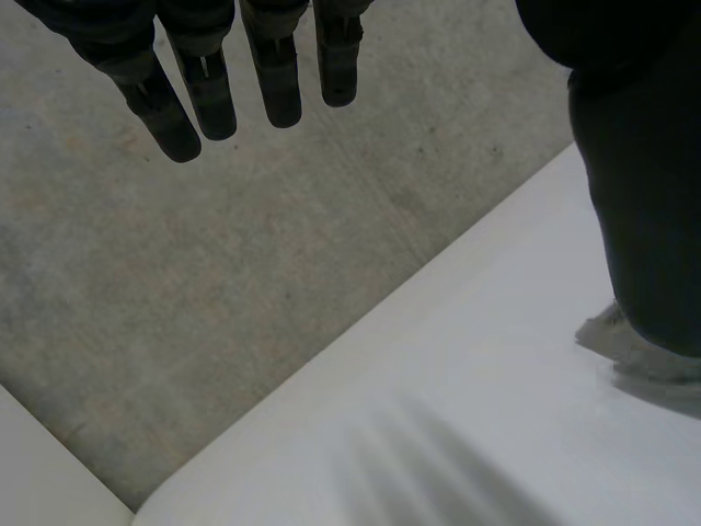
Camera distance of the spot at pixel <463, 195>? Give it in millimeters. roughly 717 mm
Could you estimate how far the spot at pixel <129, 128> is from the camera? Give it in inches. roughly 22.8 in
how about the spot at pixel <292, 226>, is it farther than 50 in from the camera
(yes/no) no
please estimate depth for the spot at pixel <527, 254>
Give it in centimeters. roughly 50.5 cm
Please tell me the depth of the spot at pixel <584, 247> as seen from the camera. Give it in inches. roughly 17.3 in
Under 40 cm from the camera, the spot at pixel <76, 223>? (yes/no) no
